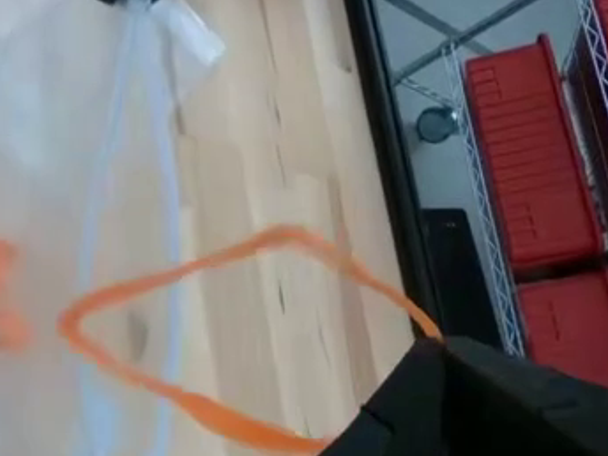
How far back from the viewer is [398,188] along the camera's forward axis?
18.39 inches

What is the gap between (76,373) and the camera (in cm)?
27.0

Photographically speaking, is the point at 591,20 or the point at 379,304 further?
the point at 591,20

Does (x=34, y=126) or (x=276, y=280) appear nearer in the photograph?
(x=34, y=126)

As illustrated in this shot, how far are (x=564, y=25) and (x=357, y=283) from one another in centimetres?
112.2

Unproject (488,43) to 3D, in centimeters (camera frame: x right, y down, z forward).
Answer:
(45.4, -45.3, 137.9)

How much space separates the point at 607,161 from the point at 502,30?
1.374 ft

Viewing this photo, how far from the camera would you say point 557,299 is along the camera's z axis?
120.7 cm

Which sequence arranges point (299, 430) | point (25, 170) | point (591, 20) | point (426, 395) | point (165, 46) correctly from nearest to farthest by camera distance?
point (426, 395)
point (25, 170)
point (299, 430)
point (165, 46)
point (591, 20)

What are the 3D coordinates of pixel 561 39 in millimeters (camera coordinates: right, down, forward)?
(601, -441, 1289)

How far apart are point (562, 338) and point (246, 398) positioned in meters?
1.056

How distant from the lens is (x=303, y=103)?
1.432 feet

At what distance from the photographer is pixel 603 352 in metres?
1.139

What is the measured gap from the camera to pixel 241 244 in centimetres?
35.7

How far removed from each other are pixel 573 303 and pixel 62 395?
116.6 cm

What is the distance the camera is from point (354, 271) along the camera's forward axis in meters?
0.417

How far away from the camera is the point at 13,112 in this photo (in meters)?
0.292

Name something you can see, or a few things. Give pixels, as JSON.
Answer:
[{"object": "band", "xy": [230, 338]}]
